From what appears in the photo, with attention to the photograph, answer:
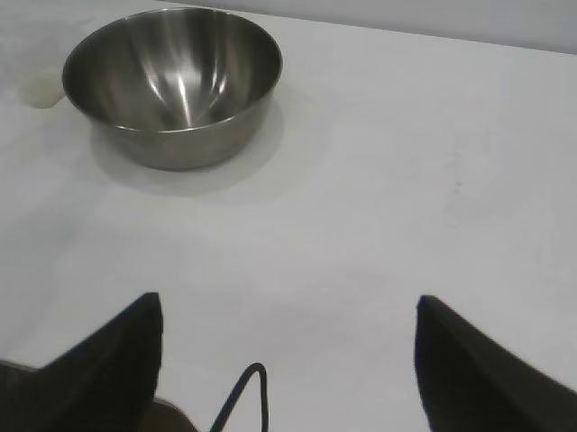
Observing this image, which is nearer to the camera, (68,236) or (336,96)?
(68,236)

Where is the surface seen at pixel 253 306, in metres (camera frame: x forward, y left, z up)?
(0.369, 0.030, -0.080)

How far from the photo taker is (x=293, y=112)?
0.534 m

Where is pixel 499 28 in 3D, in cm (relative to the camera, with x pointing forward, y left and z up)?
(66.0, -29.3, 25.2)

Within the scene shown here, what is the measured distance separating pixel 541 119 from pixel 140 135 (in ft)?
1.417

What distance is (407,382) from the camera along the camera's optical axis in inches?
13.03

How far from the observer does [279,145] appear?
1.625ft

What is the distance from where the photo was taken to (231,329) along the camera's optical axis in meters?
0.356

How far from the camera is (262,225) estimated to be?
1.389ft

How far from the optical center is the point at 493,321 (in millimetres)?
363

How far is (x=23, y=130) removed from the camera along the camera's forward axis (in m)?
0.506

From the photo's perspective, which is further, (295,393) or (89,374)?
(295,393)

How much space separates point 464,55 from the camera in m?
0.613

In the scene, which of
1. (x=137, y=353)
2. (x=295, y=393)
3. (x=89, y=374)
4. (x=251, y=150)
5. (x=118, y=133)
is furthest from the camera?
(x=251, y=150)

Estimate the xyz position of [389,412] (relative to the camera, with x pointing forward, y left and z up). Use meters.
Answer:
(0.318, -0.066, -0.141)

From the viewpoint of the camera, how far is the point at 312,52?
618mm

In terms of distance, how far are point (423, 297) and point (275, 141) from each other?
0.226m

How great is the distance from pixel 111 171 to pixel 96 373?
1.361 ft

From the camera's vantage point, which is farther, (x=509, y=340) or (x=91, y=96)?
(x=91, y=96)

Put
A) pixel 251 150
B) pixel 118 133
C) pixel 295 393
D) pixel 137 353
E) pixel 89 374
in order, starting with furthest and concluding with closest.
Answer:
pixel 251 150, pixel 118 133, pixel 295 393, pixel 137 353, pixel 89 374

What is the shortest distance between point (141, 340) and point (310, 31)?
0.618 metres

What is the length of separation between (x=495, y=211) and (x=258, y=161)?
0.235 m

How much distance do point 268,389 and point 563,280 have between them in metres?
0.258
